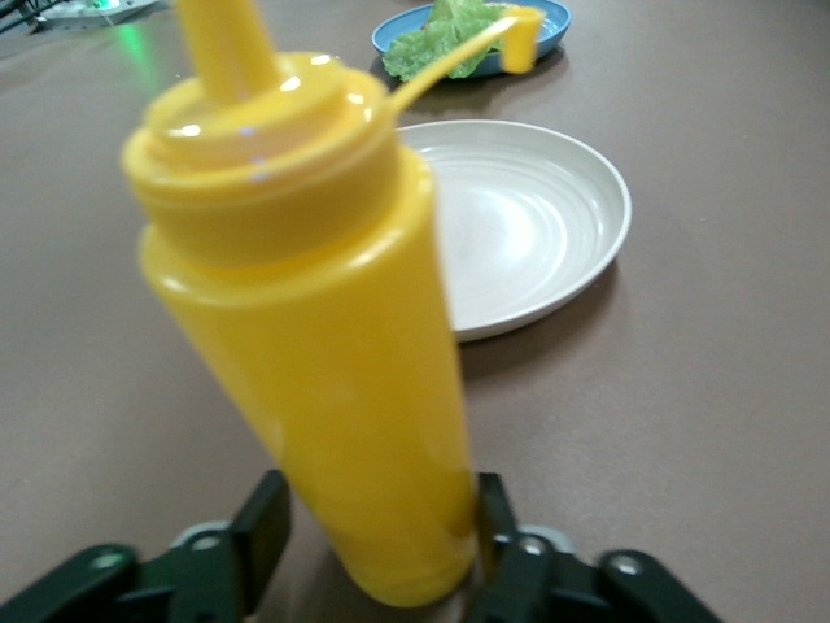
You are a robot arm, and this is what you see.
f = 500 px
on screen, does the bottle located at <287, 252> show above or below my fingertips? above
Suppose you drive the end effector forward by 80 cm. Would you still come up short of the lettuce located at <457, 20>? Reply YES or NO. NO
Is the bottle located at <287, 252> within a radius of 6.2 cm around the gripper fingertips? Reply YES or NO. NO
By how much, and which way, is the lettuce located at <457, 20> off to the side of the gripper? right 4.8 cm
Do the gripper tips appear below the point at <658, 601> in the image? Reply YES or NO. NO
